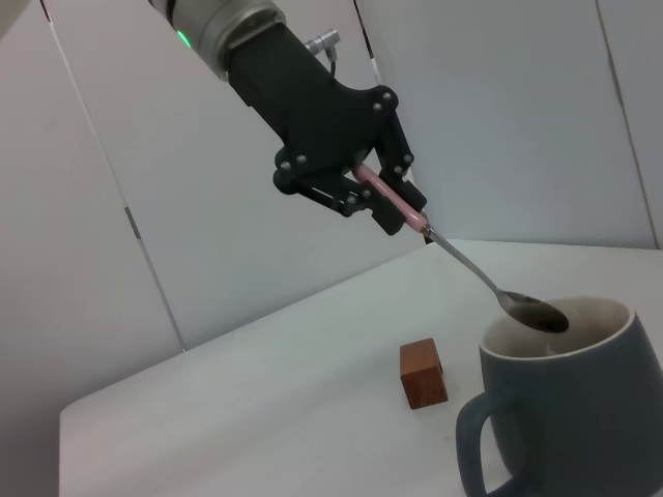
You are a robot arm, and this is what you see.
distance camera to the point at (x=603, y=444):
12.1 inches
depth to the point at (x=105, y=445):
24.5 inches
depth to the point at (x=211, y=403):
25.1 inches
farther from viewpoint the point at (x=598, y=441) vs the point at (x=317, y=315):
the point at (x=317, y=315)
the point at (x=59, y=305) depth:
32.6 inches
